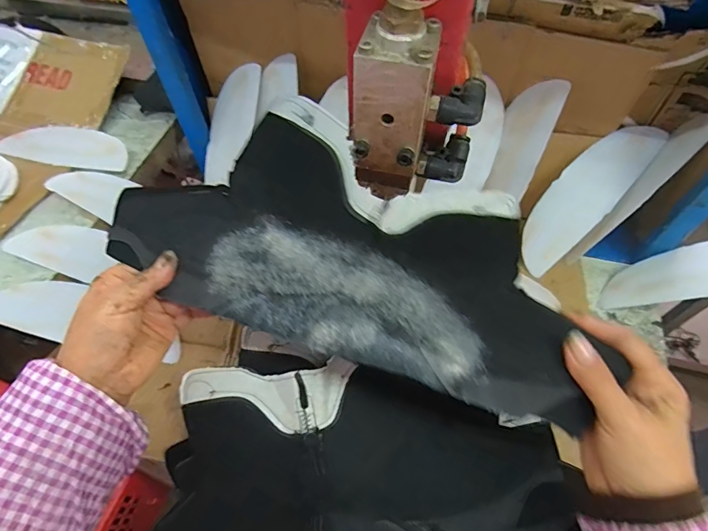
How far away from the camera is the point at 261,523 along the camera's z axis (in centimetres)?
40.9

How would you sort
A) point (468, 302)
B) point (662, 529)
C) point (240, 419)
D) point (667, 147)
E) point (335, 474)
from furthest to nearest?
1. point (667, 147)
2. point (240, 419)
3. point (335, 474)
4. point (468, 302)
5. point (662, 529)

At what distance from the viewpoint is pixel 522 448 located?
0.38m

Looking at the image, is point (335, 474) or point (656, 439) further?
point (335, 474)

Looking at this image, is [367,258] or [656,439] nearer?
[656,439]

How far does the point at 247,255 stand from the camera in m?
0.34

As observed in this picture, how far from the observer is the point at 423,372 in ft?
0.98

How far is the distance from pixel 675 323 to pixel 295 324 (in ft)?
2.76

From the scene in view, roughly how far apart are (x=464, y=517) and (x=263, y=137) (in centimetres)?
36.3

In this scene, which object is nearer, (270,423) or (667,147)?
(270,423)

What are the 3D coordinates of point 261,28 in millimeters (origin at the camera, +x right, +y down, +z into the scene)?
(-113, -290, 527)

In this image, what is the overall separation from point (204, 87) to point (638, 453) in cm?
60.1

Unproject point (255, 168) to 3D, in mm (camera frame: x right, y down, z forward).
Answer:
(-82, -81, 359)

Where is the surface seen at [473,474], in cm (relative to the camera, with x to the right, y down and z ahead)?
(10.6, 18.5, 38.2)

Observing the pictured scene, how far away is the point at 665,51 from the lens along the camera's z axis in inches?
16.80

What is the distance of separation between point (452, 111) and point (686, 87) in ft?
1.43

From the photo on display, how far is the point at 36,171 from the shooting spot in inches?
23.65

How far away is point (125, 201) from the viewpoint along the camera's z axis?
1.195ft

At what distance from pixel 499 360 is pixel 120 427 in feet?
0.91

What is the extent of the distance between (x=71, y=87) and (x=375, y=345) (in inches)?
26.72

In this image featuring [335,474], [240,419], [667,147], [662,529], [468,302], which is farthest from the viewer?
[667,147]

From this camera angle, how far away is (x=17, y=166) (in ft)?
1.99

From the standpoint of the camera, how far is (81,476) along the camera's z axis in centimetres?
29.3
